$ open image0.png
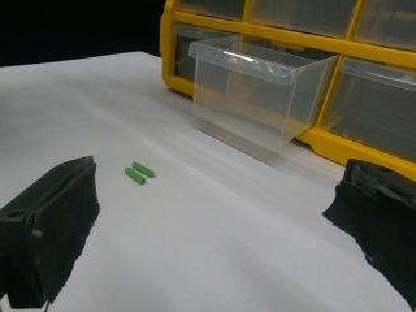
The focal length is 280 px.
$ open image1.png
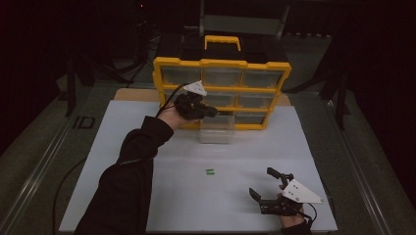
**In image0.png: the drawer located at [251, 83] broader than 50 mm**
yes

